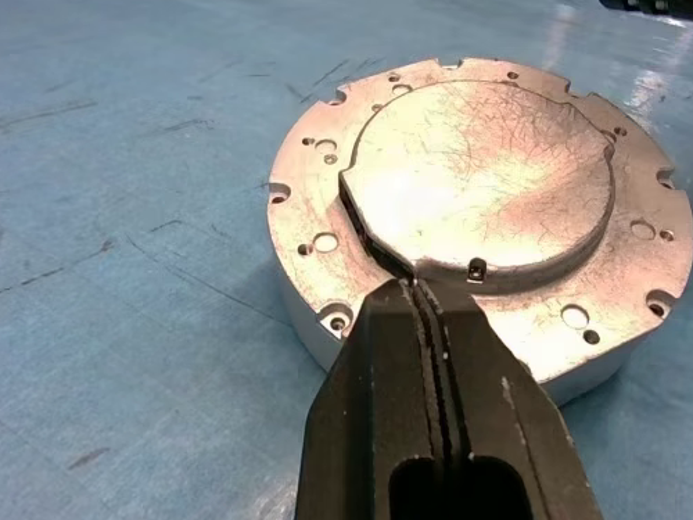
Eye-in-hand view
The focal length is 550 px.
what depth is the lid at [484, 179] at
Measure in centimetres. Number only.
12.6
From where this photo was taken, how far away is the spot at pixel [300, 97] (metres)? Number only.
0.250
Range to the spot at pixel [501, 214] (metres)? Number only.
0.119
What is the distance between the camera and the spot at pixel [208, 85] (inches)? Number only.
9.8
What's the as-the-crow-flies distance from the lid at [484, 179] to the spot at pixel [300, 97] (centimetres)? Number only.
14.6
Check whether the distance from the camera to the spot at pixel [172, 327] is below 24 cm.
Yes.
